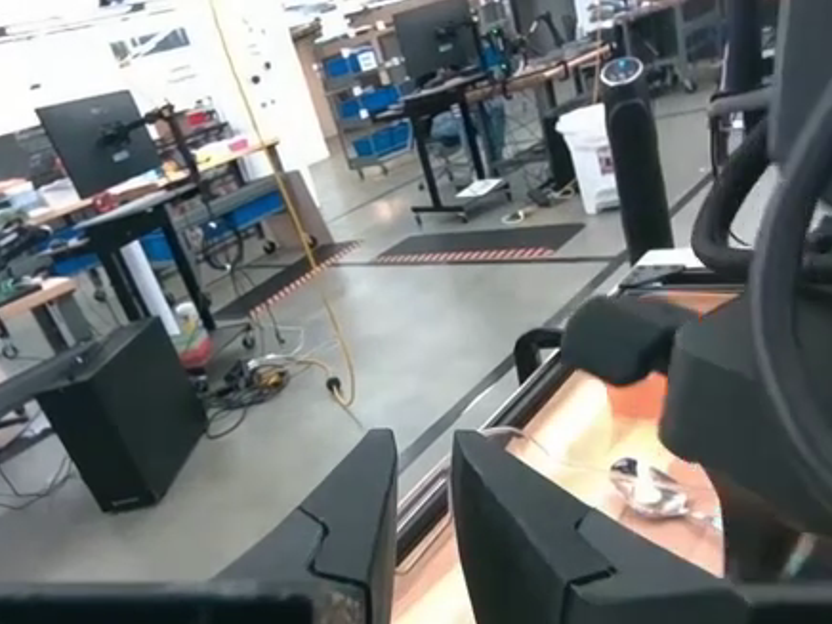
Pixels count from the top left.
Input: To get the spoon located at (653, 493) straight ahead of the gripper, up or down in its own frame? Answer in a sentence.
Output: In the gripper's frame, the vertical direction toward the spoon located at (653, 493) is down.
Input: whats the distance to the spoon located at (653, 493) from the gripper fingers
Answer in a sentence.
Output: The gap between the jaw tips and the spoon located at (653, 493) is about 39.5 cm.
